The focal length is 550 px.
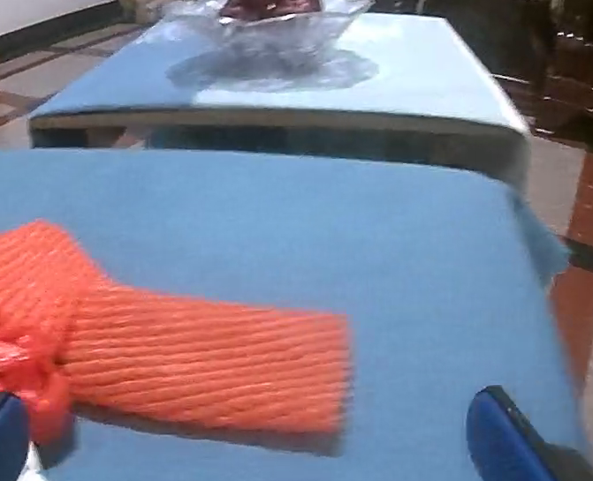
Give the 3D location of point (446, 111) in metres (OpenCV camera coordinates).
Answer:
(0.161, -0.136, 0.553)

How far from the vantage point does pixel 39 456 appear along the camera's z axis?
21.4 cm

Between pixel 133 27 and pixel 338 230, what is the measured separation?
11.934 feet

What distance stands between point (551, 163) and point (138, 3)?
10.319 ft

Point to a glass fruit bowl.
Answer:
[273,15]

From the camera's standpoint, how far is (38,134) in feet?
1.984

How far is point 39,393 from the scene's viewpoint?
0.210 m

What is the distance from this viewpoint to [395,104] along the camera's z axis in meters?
0.567

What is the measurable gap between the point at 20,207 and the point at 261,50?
1.122ft

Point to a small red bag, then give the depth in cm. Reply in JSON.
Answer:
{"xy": [8, 359], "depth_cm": 20.8}

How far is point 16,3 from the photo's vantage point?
2.947 meters

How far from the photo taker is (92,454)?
0.712 ft

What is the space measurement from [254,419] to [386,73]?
54.9cm

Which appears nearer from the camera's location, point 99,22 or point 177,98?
point 177,98

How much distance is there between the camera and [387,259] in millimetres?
338

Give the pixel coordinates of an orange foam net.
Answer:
(178, 342)

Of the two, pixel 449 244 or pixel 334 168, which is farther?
pixel 334 168

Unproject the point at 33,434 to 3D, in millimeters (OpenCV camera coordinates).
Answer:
(-112, 85, 204)

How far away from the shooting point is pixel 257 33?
23.15 inches
